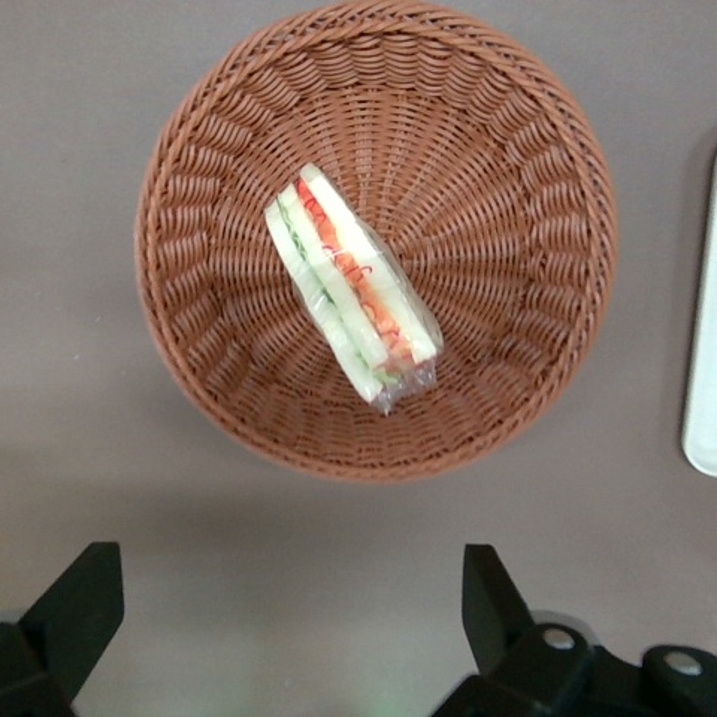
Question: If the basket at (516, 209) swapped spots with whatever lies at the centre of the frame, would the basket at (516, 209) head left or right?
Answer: Left

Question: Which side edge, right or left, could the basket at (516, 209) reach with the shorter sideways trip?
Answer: Right

